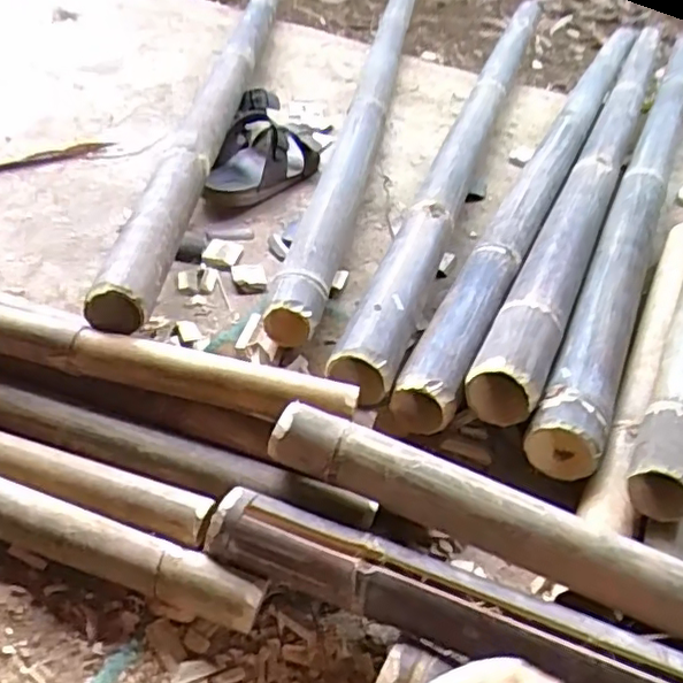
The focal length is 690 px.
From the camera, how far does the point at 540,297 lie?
0.73m

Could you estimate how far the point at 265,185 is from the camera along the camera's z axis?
3.155 ft

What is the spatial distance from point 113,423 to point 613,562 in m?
0.42

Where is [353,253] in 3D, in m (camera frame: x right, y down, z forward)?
(0.016, -0.115, 0.898)

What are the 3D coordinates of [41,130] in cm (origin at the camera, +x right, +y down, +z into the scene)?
(-45.2, -31.9, 102.8)

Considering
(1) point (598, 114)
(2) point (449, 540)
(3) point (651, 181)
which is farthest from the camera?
(1) point (598, 114)

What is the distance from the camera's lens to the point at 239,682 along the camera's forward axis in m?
0.51

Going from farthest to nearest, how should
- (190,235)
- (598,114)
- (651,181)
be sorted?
(598,114) → (651,181) → (190,235)

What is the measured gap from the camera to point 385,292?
0.72 meters

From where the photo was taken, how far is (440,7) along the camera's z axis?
2.15 m

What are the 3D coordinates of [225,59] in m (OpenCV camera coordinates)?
(-0.183, -0.448, 1.082)

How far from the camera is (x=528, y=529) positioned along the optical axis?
50.5 centimetres

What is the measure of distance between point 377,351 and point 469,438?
0.13 meters

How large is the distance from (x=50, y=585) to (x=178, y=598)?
104 mm

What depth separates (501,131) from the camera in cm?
121.4

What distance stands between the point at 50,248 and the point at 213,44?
77.3 centimetres

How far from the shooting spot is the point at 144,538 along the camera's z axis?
0.54 meters

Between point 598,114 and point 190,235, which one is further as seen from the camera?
point 598,114

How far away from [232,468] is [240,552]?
0.08 m

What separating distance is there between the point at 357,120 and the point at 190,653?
0.80 m

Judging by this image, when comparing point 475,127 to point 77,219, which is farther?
point 475,127

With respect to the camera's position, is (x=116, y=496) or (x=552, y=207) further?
(x=552, y=207)

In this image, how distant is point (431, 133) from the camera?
3.947ft
